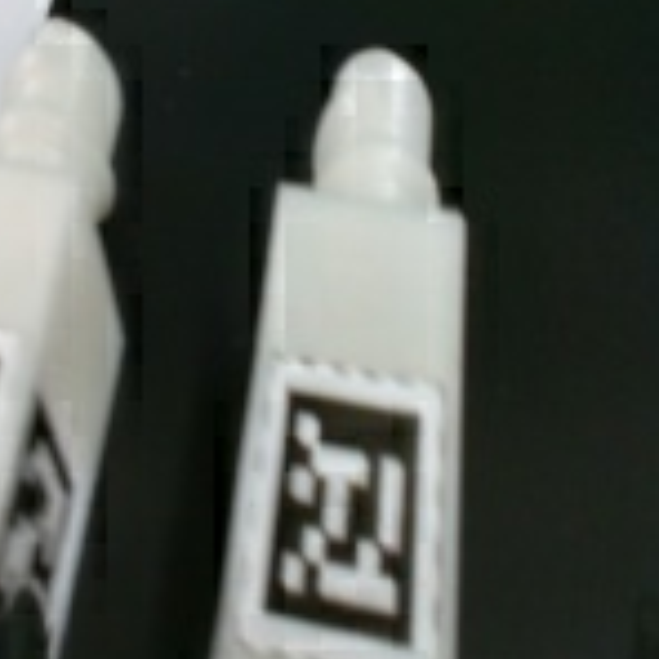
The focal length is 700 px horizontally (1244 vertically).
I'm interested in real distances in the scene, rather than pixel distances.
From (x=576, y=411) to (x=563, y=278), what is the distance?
0.058 feet

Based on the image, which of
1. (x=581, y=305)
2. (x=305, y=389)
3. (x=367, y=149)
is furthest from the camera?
(x=581, y=305)

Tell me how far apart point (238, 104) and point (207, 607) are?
0.222 feet

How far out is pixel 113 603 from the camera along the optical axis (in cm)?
12.5

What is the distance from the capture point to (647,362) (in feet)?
0.47

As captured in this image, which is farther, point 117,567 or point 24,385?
point 117,567

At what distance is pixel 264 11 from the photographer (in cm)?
17.1

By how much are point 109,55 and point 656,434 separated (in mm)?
128

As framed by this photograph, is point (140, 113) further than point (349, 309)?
Yes

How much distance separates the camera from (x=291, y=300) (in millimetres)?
109

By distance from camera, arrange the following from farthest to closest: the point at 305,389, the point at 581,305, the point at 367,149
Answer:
the point at 581,305 → the point at 367,149 → the point at 305,389

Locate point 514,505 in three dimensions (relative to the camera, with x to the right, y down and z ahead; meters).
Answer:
(0.034, 0.018, 0.133)

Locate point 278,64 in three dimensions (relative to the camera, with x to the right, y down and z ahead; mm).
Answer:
(-12, -36, 166)

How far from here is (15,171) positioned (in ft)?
0.38

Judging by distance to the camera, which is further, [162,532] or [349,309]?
[162,532]

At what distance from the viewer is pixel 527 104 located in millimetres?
162

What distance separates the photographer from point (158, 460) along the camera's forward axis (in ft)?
0.44

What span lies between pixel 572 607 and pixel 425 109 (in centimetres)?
5.7

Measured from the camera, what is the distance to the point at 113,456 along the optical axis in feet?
0.44

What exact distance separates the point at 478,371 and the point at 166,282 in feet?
0.21

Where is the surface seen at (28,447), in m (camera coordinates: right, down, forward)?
(-0.047, 0.010, 0.108)

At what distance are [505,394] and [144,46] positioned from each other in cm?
9.5

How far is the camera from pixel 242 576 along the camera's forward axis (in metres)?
0.10
